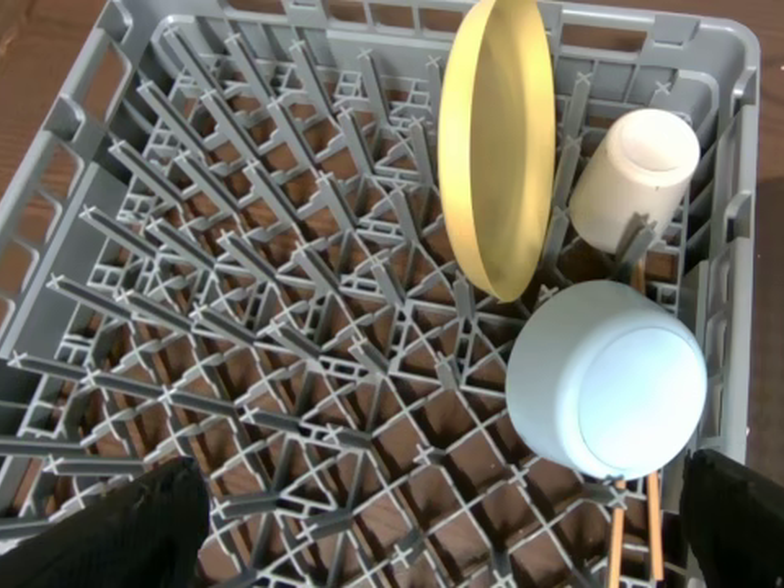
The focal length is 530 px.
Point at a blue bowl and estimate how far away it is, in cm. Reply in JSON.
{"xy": [606, 376], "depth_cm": 27.4}
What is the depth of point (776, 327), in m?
0.38
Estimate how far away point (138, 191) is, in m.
0.46
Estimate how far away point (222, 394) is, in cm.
39.7
